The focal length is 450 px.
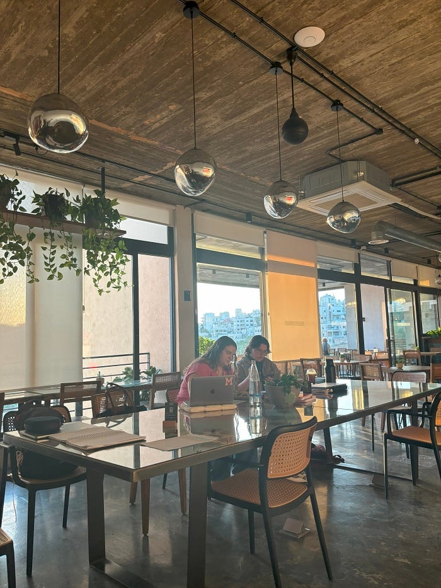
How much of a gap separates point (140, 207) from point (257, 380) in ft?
14.7

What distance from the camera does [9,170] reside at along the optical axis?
567cm

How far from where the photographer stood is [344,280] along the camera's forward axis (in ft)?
37.0

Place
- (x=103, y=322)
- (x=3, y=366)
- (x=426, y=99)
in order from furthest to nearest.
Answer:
1. (x=103, y=322)
2. (x=3, y=366)
3. (x=426, y=99)

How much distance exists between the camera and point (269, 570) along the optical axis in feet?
8.14

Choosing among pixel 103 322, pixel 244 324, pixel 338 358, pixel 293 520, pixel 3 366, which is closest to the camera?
pixel 293 520

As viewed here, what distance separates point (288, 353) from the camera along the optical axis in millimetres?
9164

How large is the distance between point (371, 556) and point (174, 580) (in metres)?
1.13

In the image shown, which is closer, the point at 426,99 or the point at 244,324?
the point at 426,99

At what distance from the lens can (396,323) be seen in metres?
13.4

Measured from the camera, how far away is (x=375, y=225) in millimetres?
8047

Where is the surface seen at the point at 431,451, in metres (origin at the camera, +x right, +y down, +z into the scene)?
(2.27, 1.70, 4.85)

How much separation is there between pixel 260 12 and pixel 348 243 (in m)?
8.75

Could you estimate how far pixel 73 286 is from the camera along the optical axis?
621cm

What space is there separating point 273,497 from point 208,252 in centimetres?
601

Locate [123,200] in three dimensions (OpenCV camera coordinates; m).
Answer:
(-1.47, -1.42, 6.82)

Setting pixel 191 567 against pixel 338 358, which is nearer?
pixel 191 567

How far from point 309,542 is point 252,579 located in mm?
579

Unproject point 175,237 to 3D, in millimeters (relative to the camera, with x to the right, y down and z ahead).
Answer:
(-752, -946, 7512)

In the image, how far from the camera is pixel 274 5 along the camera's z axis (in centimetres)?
303

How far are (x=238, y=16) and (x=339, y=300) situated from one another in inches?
368

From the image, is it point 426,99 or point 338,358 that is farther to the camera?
point 338,358

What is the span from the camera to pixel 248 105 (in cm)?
436
